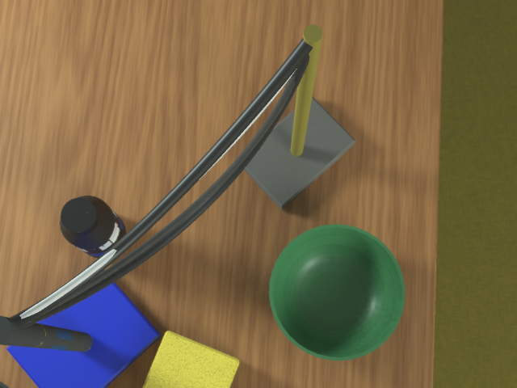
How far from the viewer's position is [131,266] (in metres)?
0.64

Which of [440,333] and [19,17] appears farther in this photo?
[440,333]

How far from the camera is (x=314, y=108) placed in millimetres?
792

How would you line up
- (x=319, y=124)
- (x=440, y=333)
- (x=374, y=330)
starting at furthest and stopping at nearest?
(x=440, y=333), (x=319, y=124), (x=374, y=330)

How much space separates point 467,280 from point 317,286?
0.89m

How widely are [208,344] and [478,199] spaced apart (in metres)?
0.99

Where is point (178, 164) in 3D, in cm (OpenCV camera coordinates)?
(-7.8, -2.9, 79.7)

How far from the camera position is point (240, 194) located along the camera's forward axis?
791mm

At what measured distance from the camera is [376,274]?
757mm

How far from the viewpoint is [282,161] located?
30.77 inches

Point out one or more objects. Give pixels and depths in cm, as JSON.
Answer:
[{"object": "bowl", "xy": [337, 292], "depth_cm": 76.6}]

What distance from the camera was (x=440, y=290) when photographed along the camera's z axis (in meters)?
1.58

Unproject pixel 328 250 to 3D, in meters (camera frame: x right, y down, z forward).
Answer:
(0.066, 0.053, 0.765)

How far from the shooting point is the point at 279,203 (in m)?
0.77

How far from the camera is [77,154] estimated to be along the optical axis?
800 millimetres

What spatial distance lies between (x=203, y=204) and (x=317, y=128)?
17.3 centimetres

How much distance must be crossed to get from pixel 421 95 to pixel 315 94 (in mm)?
105

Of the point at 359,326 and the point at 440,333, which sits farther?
the point at 440,333
